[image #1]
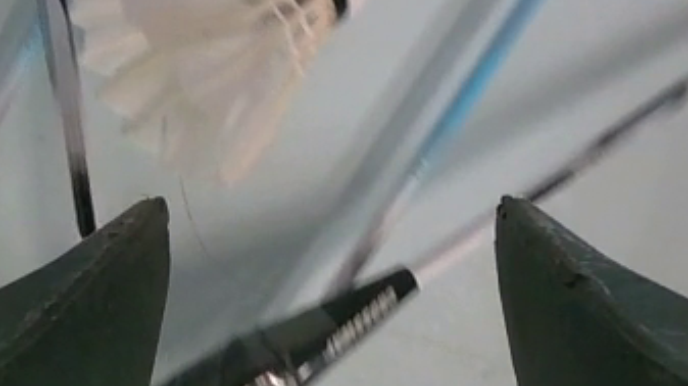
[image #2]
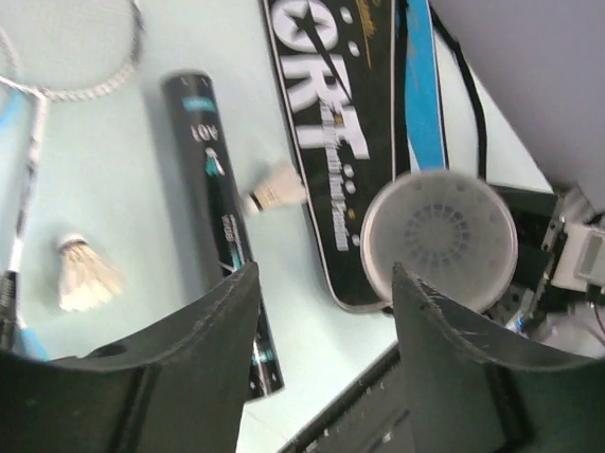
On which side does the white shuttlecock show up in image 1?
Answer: left
